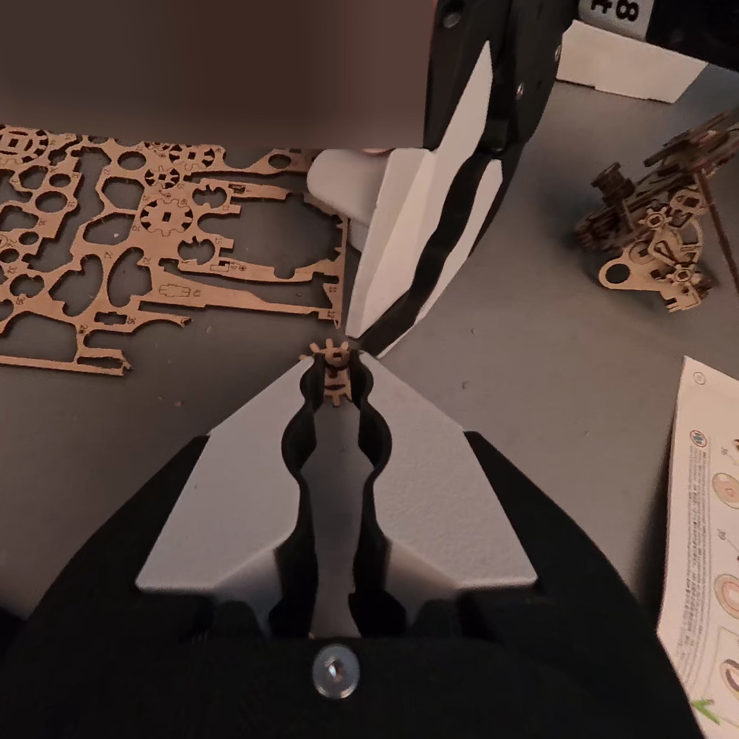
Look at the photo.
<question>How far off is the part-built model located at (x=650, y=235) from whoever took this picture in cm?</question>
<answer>19.8</answer>
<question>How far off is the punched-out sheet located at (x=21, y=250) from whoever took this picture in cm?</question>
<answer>16.6</answer>
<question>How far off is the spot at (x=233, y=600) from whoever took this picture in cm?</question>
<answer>6.0</answer>
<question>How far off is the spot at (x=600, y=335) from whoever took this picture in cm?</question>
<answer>20.7</answer>
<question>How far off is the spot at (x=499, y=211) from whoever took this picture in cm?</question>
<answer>23.1</answer>
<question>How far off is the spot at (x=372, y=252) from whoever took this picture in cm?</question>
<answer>14.1</answer>
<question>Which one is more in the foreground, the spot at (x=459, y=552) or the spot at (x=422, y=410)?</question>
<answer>spot at (x=459, y=552)</answer>
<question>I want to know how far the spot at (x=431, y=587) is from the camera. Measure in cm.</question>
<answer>6.4</answer>
